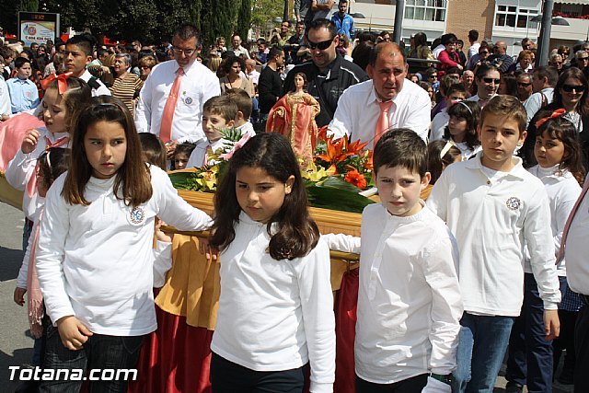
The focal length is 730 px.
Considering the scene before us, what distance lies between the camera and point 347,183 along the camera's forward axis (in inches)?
152

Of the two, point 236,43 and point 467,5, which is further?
point 467,5

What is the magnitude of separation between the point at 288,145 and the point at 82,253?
100 cm

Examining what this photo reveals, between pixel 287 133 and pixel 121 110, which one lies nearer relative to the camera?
pixel 121 110

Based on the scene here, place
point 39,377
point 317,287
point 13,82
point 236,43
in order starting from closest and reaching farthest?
point 317,287, point 39,377, point 13,82, point 236,43

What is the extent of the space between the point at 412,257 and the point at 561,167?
2044mm

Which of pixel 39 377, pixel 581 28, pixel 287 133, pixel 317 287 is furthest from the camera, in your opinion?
pixel 581 28

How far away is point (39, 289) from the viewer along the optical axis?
11.7ft

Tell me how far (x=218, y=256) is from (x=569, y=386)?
9.95 feet

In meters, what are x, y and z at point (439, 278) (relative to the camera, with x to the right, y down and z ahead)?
(0.58, 0.33, 2.89)

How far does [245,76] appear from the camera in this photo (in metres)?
12.1

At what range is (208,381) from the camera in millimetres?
3674

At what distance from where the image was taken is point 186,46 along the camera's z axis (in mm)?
6656

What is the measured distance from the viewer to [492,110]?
11.8 feet

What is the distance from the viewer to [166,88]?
675 cm

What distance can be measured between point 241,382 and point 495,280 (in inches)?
55.4

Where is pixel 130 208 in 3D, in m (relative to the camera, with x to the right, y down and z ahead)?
(-0.71, 0.05, 3.16)

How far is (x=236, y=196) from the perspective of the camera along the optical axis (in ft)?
9.70

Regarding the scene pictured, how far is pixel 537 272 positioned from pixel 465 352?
520mm

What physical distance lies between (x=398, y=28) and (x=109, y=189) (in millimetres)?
9457

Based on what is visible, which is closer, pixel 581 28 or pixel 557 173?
pixel 557 173

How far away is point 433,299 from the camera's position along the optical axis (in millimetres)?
2908

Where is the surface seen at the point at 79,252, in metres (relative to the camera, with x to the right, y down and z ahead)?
(-0.91, 0.24, 3.09)
